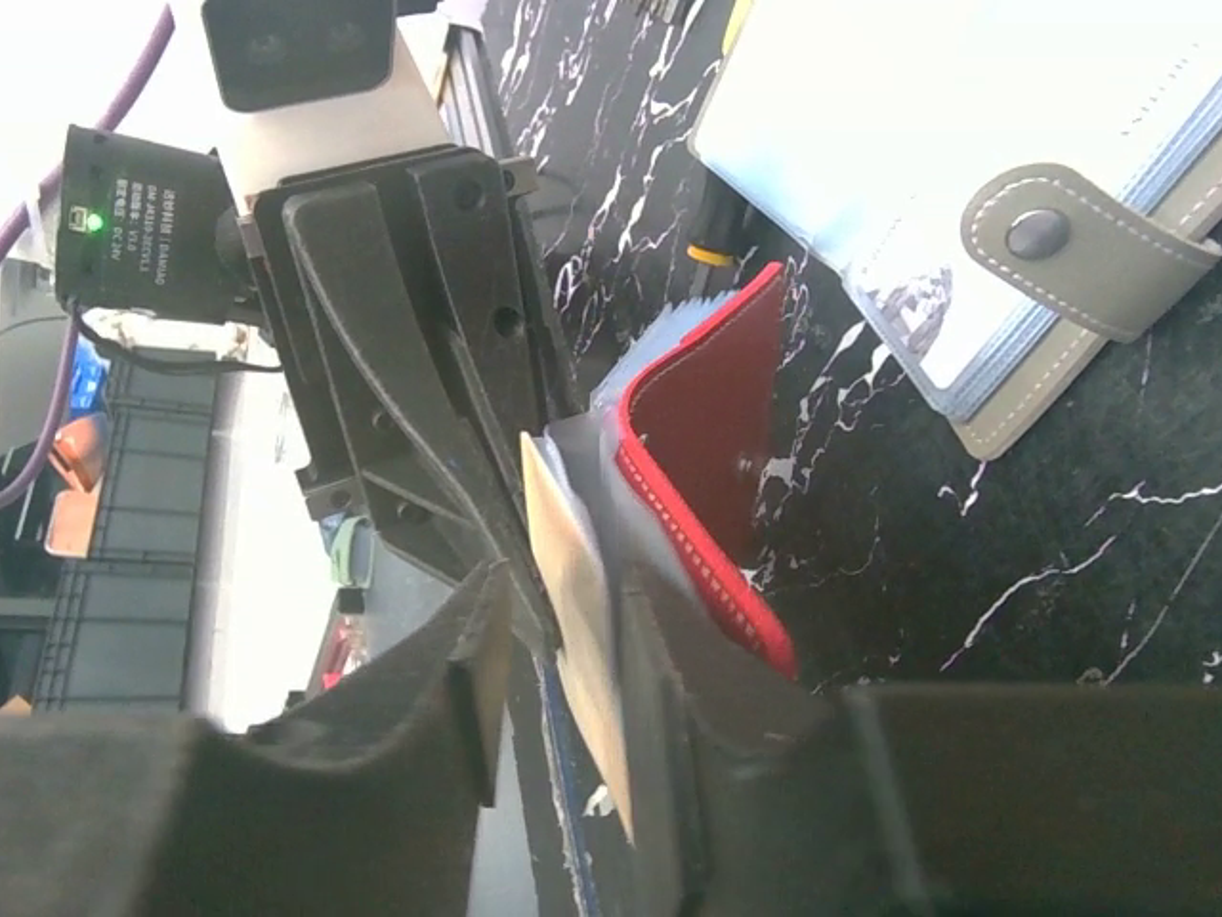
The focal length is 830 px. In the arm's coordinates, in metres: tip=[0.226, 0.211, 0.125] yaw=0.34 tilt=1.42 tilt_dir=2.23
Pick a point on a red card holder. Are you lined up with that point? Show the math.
Red card holder: pixel (694, 409)
Where the gripper would land, going straight down: (976, 606)
Gap right in the picture ≈ -0.001 m
Gap up in the picture ≈ 0.037 m
Picture right, in the arm's axes = (cos(yaw), sin(yaw)) = (cos(0.34), sin(0.34)) = (0.943, 0.333)
Picture up, in the arm's axes = (-sin(yaw), cos(yaw)) = (-0.333, 0.943)
Move = gap right × picture right + gap up × picture up = -0.001 × (0.943, 0.333) + 0.037 × (-0.333, 0.943) = (-0.013, 0.035) m
Target = tip + move = (0.226, 0.211) + (-0.013, 0.035) = (0.213, 0.246) m
Distance to move = √((-0.013)² + 0.035²) = 0.037 m
Lined up (within 0.02 m)? 0.037 ≥ 0.02, so no
